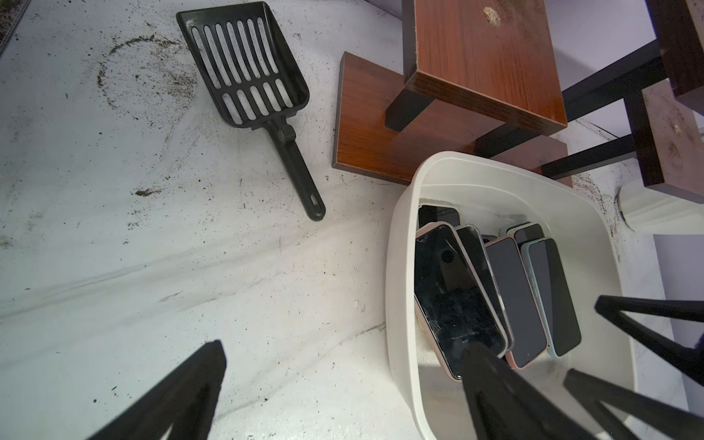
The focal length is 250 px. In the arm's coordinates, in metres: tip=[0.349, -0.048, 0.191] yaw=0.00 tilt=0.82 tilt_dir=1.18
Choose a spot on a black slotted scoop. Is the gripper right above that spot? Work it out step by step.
Black slotted scoop: pixel (248, 64)
Spot straight below the gripper: (283, 316)
Offset right in the picture: about -0.057 m
Offset up in the picture: about 0.252 m
Picture right, in the arm's axes = (cos(yaw), sin(yaw)) = (cos(0.00), sin(0.00)) = (1.000, 0.000)
Picture up, in the arm's axes = (-sin(yaw), cos(yaw)) = (0.000, 1.000)
Move = offset right * picture right + offset up * picture up = -0.057 * (1.000, 0.000) + 0.252 * (0.000, 1.000) = (-0.057, 0.252) m
New position = tip + move = (0.349, -0.048) + (-0.057, 0.252) = (0.292, 0.204) m
Distance to move = sqrt((-0.057)^2 + 0.252^2) = 0.258 m
Lined up (within 0.02 m)? 0.258 >= 0.02, so no
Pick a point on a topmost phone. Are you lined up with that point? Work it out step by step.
Topmost phone: pixel (453, 293)
Spot straight below the gripper: (283, 316)
Offset right in the picture: about 0.198 m
Offset up in the picture: about 0.018 m
Picture right, in the arm's axes = (cos(yaw), sin(yaw)) = (cos(0.00), sin(0.00)) = (1.000, 0.000)
Picture up, in the arm's axes = (-sin(yaw), cos(yaw)) = (0.000, 1.000)
Move = offset right * picture right + offset up * picture up = 0.198 * (1.000, 0.000) + 0.018 * (0.000, 1.000) = (0.198, 0.018) m
New position = tip + move = (0.349, -0.048) + (0.198, 0.018) = (0.547, -0.030) m
Distance to move = sqrt(0.198^2 + 0.018^2) = 0.199 m
Lined up (within 0.02 m)? 0.199 >= 0.02, so no
